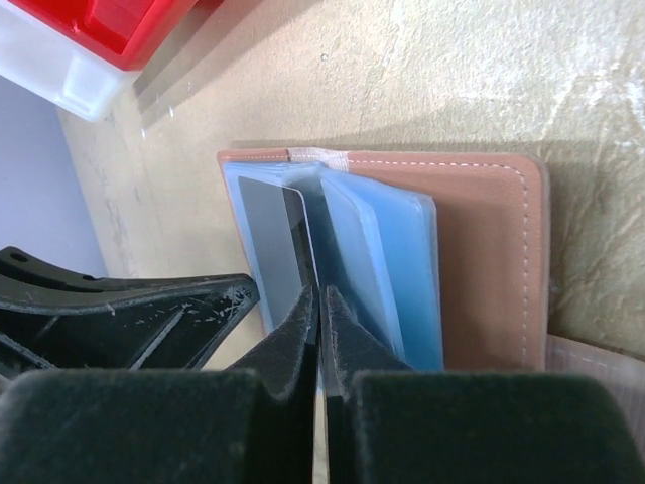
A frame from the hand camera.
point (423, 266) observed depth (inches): 4.2
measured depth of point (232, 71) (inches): 7.5
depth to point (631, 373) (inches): 3.5
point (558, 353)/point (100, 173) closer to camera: point (558, 353)
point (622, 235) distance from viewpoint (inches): 3.3
